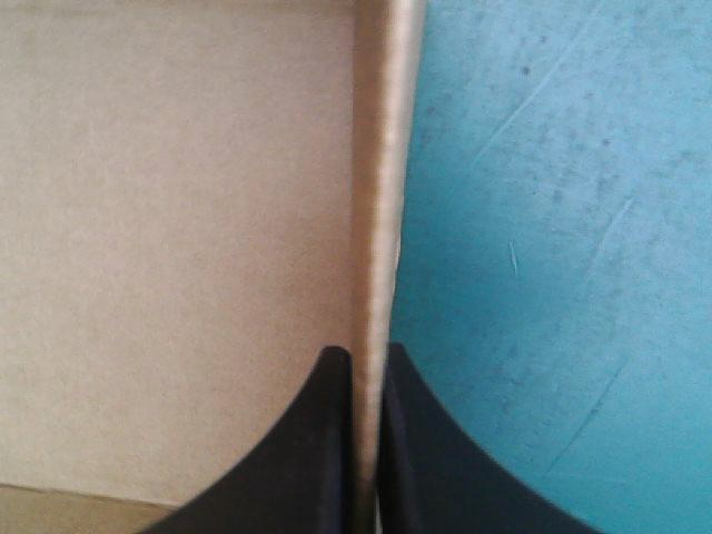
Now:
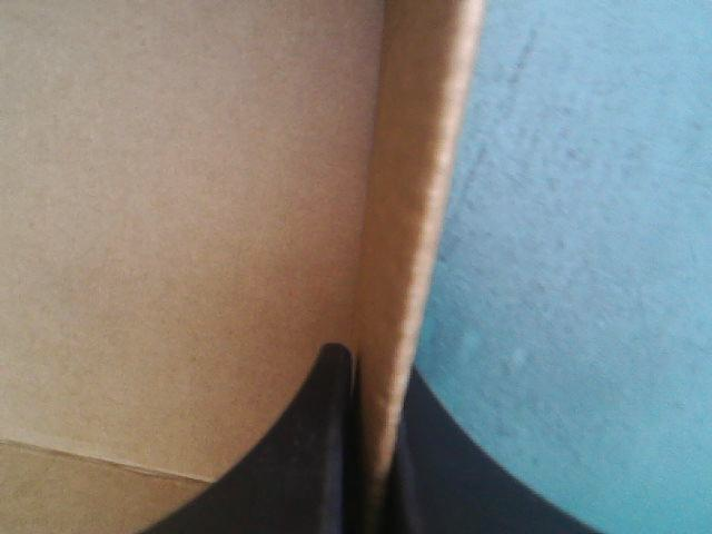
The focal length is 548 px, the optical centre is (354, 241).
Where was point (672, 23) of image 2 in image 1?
out of view
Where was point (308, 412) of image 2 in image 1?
on the gripper
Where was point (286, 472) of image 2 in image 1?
on the gripper
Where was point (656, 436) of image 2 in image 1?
hidden
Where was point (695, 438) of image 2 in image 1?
hidden
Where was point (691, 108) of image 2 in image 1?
[524, 46]
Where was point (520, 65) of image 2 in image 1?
out of view
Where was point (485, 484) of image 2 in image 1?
on the gripper
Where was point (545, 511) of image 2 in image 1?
on the gripper
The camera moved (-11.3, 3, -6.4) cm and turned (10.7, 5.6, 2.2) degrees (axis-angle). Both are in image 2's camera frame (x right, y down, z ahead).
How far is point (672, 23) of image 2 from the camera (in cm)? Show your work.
Same point in image 1: out of view, so can't triangulate
Depth by eye ≈ 24.0 cm
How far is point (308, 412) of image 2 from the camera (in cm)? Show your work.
Same point in image 1: it moves with the camera, so can't triangulate
Depth by eye ≈ 8.9 cm
